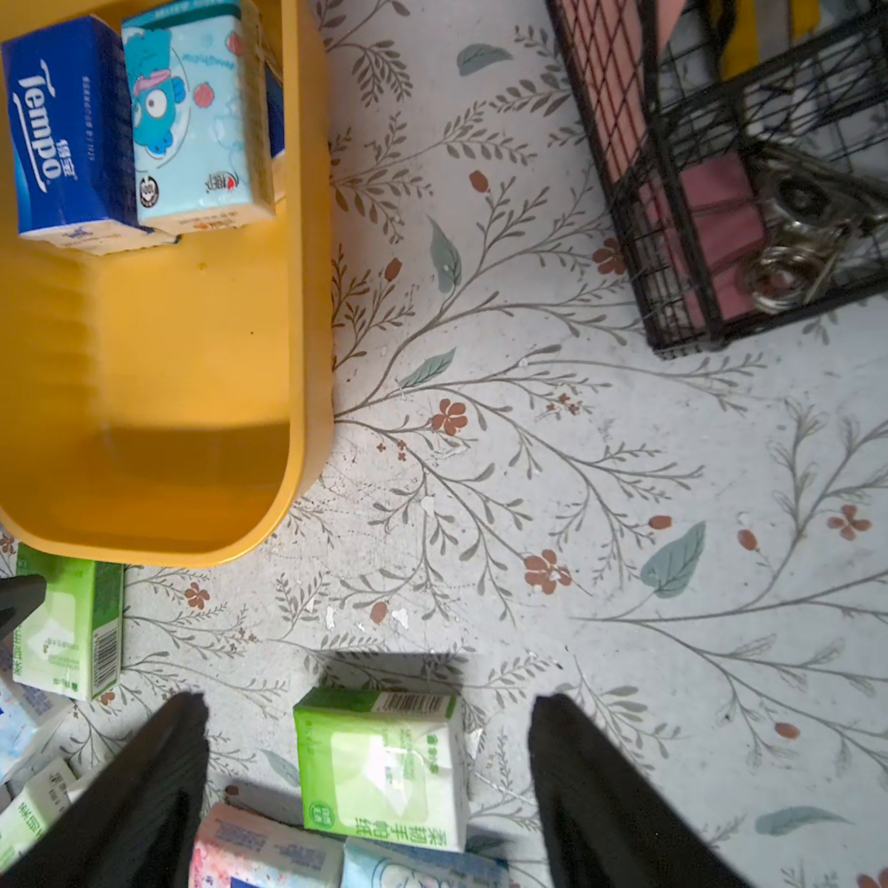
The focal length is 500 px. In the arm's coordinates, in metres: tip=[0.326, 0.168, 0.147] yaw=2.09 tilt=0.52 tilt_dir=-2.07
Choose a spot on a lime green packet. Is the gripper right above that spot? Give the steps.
Lime green packet: at (378, 741)
Where the gripper would land: (466, 545)
Offset right in the picture ≈ -0.033 m
Offset up in the picture ≈ -0.076 m
Picture right, in the arm's axes = (cos(yaw), sin(yaw)) = (cos(2.09), sin(2.09)) = (-0.496, 0.868)
Picture up, in the arm's axes = (-sin(yaw), cos(yaw)) = (-0.868, -0.496)
Move = offset right · picture right + offset up · picture up = -0.033 · (-0.496, 0.868) + (-0.076) · (-0.868, -0.496) = (0.082, 0.009) m
New position = tip + move = (0.326, 0.168) + (0.082, 0.009) = (0.408, 0.177) m
Distance to move = √(0.082² + 0.009²) = 0.082 m
Lined up (within 0.02 m)? 0.082 ≥ 0.02, so no
